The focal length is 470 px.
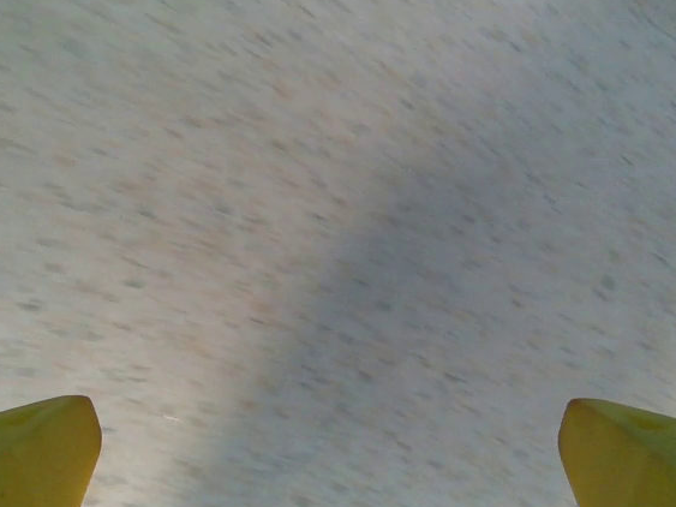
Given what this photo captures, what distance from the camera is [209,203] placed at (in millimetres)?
173

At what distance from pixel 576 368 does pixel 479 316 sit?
4.5 cm

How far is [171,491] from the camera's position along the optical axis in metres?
0.160

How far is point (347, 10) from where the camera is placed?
19.1 cm

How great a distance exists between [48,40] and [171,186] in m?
0.073

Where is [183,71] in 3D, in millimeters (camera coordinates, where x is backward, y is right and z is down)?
(-178, -60, -70)

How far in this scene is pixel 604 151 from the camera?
20.1 cm

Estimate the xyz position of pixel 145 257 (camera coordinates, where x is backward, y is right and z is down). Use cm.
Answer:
(-16.8, -7.0, 0.2)

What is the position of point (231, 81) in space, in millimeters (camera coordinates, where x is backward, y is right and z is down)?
(-180, -42, -67)

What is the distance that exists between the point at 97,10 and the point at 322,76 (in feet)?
0.296

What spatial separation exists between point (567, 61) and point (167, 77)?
6.59 inches

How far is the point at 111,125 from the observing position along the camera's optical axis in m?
0.171

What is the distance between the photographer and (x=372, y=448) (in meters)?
0.172

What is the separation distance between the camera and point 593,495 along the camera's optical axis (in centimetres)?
8.5

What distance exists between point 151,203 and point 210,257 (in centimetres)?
3.0

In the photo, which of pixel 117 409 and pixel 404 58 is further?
pixel 404 58

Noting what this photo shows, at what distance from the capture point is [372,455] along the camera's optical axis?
17.2cm

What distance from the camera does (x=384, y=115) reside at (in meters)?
0.188

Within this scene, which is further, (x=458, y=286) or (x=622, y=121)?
(x=622, y=121)

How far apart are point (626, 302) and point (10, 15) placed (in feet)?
0.876

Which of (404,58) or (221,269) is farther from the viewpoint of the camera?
(404,58)
